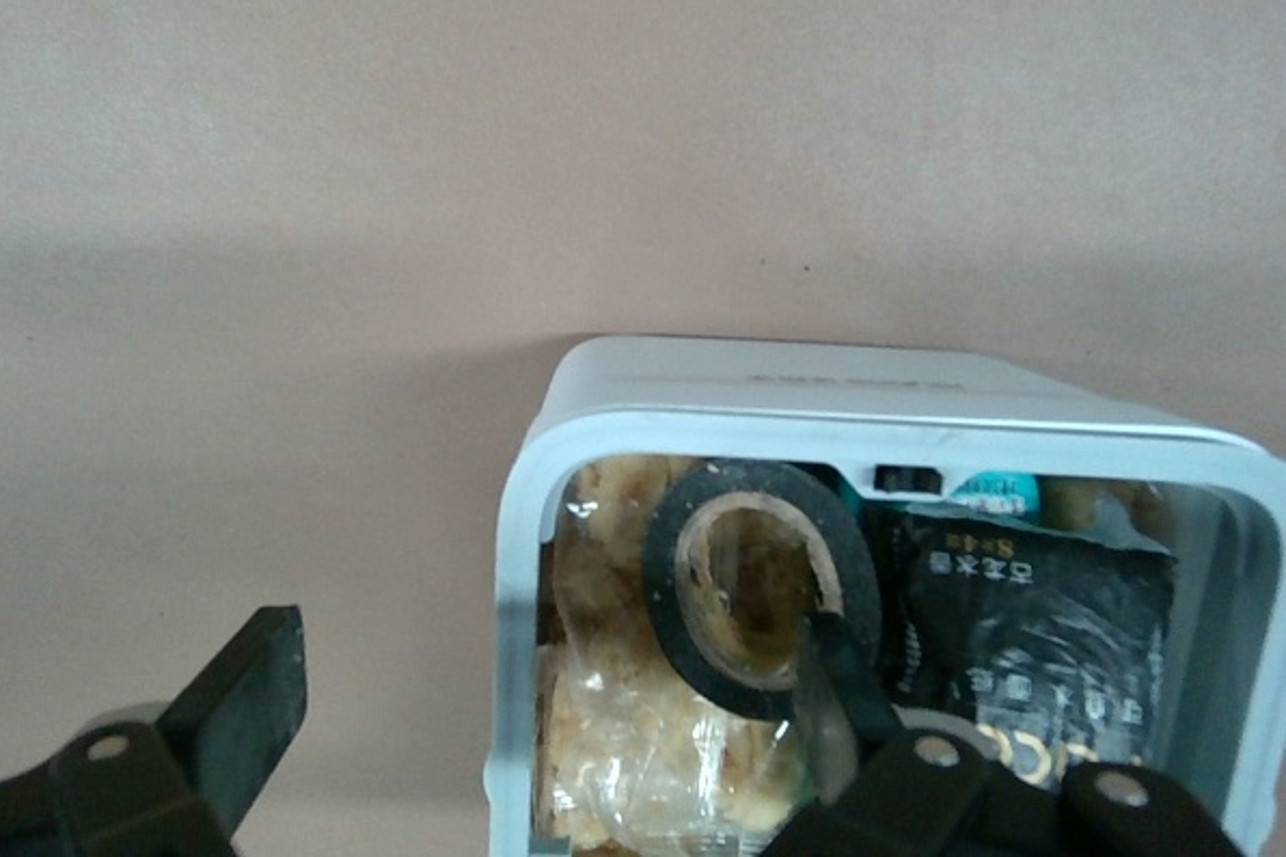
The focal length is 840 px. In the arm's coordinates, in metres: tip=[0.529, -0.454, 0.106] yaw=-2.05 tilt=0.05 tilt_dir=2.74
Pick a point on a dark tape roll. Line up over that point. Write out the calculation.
Dark tape roll: at (680, 618)
Going straight down, the gripper lands at: (549, 664)
Error right in the picture ~ 0.027 m
Error up in the picture ~ 0.004 m
Picture right, in the arm's axes = (cos(yaw), sin(yaw)) = (cos(-2.05), sin(-2.05)) = (-0.461, -0.887)
Picture up, in the arm's axes = (-sin(yaw), cos(yaw)) = (0.887, -0.461)
Move = error right * picture right + error up * picture up = 0.027 * (-0.461, -0.887) + 0.004 * (0.887, -0.461) = (-0.009, -0.026) m
New position = tip + move = (0.529, -0.454) + (-0.009, -0.026) = (0.520, -0.480) m
Length of the move = sqrt((-0.009)**2 + (-0.026)**2) = 0.028 m
Lined up before the move (within 0.02 m)? 0.028 >= 0.02, so no
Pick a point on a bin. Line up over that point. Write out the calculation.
Bin: at (523, 555)
Going straight down, the gripper lands at: (549, 664)
Error right in the picture ~ -0.003 m
Error up in the picture ~ 0.027 m
Picture right, in the arm's axes = (cos(yaw), sin(yaw)) = (cos(-2.05), sin(-2.05)) = (-0.461, -0.887)
Picture up, in the arm's axes = (-sin(yaw), cos(yaw)) = (0.887, -0.461)
Move = error right * picture right + error up * picture up = -0.003 * (-0.461, -0.887) + 0.027 * (0.887, -0.461) = (0.025, -0.010) m
New position = tip + move = (0.529, -0.454) + (0.025, -0.010) = (0.554, -0.464) m
Length of the move = sqrt(0.025**2 + (-0.010)**2) = 0.027 m
Lined up before the move (within 0.02 m)? 0.027 >= 0.02, so no
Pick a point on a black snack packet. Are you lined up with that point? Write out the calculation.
Black snack packet: at (1028, 653)
Going straight down, the gripper lands at: (549, 664)
Error right in the picture ~ 0.093 m
Error up in the picture ~ 0.001 m
Picture right, in the arm's axes = (cos(yaw), sin(yaw)) = (cos(-2.05), sin(-2.05)) = (-0.461, -0.887)
Picture up, in the arm's axes = (-sin(yaw), cos(yaw)) = (0.887, -0.461)
Move = error right * picture right + error up * picture up = 0.093 * (-0.461, -0.887) + 0.001 * (0.887, -0.461) = (-0.042, -0.083) m
New position = tip + move = (0.529, -0.454) + (-0.042, -0.083) = (0.487, -0.537) m
Length of the move = sqrt((-0.042)**2 + (-0.083)**2) = 0.093 m
Lined up (within 0.02 m)? 0.093 >= 0.02, so no
